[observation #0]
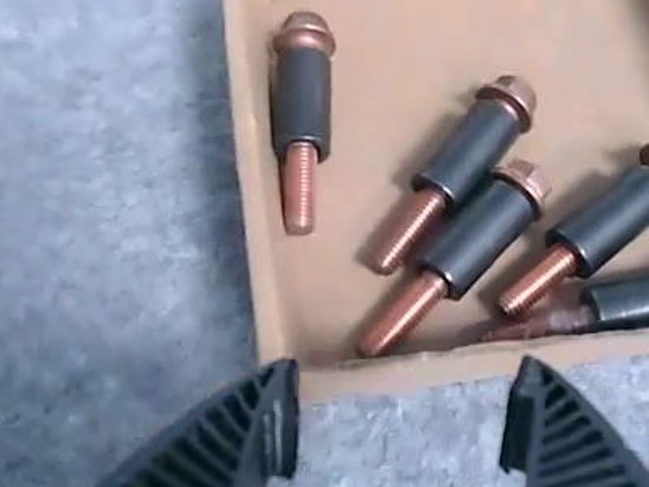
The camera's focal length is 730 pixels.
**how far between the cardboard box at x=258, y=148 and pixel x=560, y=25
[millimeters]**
122 millimeters.

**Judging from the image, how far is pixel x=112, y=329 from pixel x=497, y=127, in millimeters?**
128 millimeters.

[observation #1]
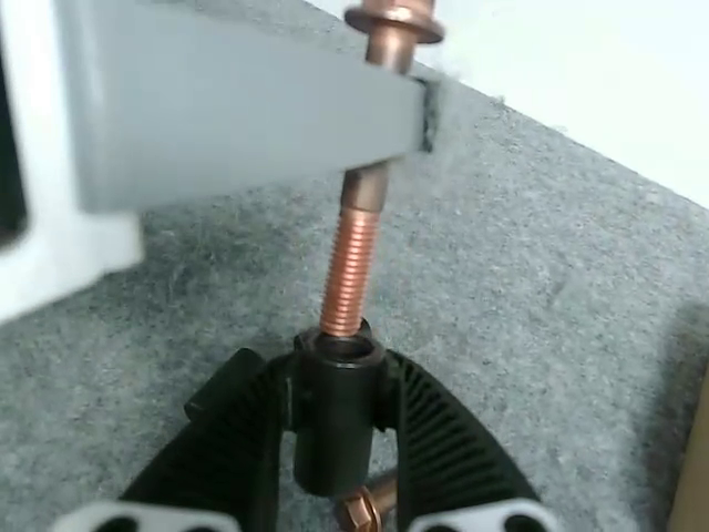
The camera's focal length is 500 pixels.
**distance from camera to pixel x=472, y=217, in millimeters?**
331 millimeters.

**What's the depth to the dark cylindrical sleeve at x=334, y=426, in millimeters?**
113 millimeters.

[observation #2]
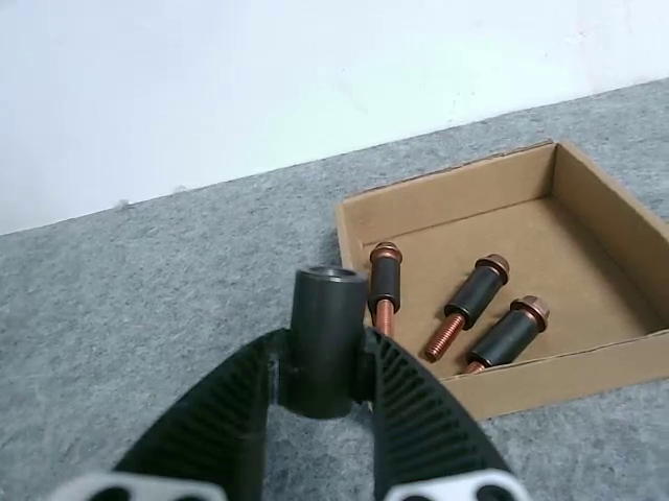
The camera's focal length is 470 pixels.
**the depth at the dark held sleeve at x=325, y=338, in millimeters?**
123 millimeters.

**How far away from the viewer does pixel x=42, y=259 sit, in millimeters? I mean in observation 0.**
228 millimeters.

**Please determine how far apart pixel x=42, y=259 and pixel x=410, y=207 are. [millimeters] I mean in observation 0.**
113 millimeters.

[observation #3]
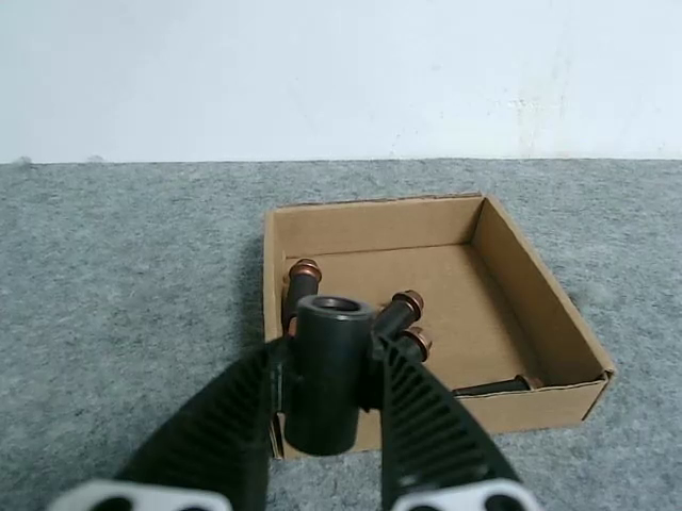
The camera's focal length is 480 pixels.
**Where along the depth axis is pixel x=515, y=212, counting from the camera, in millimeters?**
387 millimeters.

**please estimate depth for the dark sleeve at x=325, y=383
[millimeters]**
119 millimeters.

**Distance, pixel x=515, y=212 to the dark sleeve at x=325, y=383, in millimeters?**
309 millimeters.

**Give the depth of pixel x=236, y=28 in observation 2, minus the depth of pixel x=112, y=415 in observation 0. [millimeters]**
179 millimeters.

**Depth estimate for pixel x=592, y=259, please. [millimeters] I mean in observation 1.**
322 millimeters.

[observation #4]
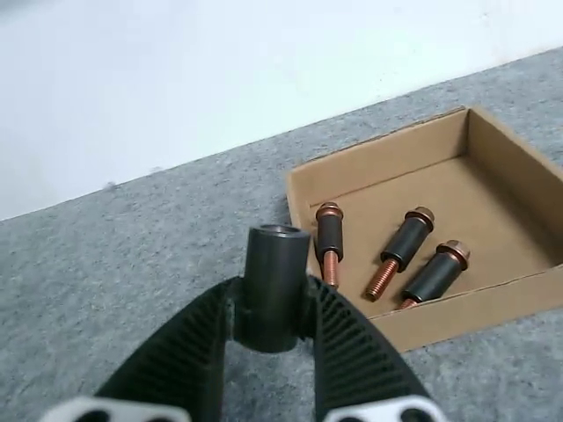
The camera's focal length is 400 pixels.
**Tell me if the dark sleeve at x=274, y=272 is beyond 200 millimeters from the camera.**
No.

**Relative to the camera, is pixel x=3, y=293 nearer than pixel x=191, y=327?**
No.

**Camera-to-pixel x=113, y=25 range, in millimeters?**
380 millimeters.

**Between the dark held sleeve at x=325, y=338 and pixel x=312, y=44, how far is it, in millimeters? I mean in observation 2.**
334 millimeters.

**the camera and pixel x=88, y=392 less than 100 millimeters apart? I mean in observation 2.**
No.

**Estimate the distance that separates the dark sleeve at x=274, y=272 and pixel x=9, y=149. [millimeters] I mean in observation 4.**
466 millimeters.

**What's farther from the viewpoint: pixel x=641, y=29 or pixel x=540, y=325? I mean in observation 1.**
Pixel x=641, y=29.

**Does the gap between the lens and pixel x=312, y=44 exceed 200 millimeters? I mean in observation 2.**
Yes.

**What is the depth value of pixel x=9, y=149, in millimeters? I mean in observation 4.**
451 millimeters.

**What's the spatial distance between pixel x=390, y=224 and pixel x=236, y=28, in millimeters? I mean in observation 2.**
212 millimeters.

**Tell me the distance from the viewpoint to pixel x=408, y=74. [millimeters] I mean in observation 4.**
422 millimeters.

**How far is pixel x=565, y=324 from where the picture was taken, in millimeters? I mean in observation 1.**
277 millimeters.

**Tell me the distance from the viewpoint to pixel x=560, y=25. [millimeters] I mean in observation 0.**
246 millimeters.

